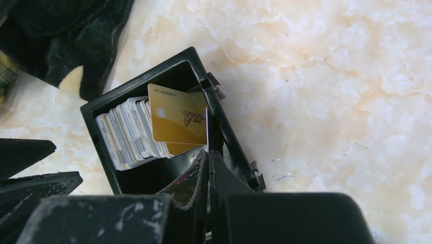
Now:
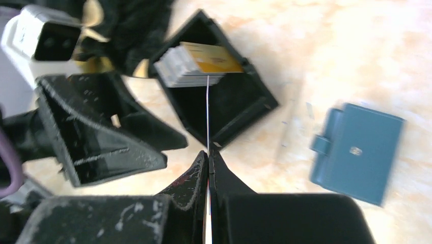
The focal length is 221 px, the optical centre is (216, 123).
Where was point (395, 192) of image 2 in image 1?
out of view
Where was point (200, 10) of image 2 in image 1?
[191, 50]
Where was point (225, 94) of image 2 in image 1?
hidden
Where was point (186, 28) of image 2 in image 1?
[160, 71]
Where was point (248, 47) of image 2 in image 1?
[248, 105]
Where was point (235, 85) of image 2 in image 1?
hidden
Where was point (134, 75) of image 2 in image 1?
[59, 88]
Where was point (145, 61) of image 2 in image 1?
[80, 71]
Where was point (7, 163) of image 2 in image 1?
out of view
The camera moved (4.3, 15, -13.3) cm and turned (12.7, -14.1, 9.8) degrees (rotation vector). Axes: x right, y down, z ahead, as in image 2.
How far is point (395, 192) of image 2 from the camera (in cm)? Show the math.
Same point in image 1: out of view, so can't triangulate
Depth: about 25.5 cm
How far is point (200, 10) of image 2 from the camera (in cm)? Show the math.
Same point in image 1: (191, 50)
Lens distortion: small
Corrected for the turn = (191, 50) rotated by (-12.7, 14.1, -9.8) degrees = (238, 102)
Parallax in y = 102 - 10 = 92 px
Pixels from centre = 102 - 123 = -21 px
Depth = (focal length * move down - pixels from centre * move ahead) / parallax = (221 * 15 - (-21) * (-13.3)) / 92 = (3315 - 279.3) / 92 = 3035.7 / 92 = 33.0 cm
